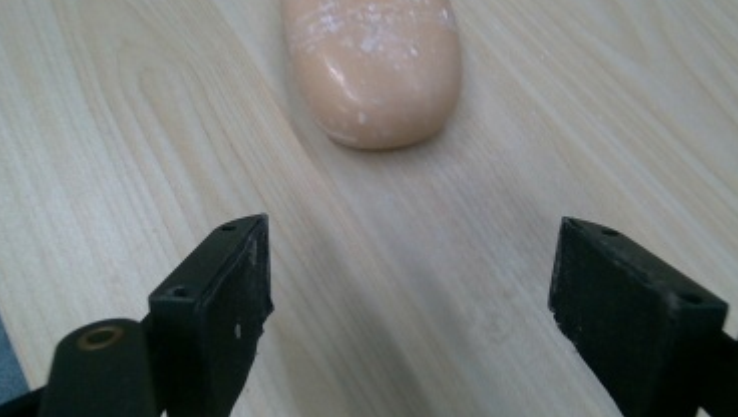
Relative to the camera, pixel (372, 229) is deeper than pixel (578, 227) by 55 mm.
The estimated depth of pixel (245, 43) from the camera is 163 mm.
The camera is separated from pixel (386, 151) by 153 mm.
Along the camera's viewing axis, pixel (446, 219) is 147 mm out.
